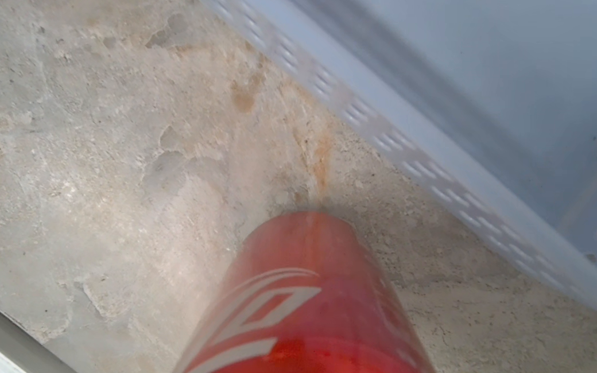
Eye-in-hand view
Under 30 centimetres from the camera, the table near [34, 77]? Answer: yes
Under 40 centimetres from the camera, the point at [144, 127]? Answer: yes
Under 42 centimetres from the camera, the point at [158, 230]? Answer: yes
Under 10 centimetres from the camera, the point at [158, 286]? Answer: no
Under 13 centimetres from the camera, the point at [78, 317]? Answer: no
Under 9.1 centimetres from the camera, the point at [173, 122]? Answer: no
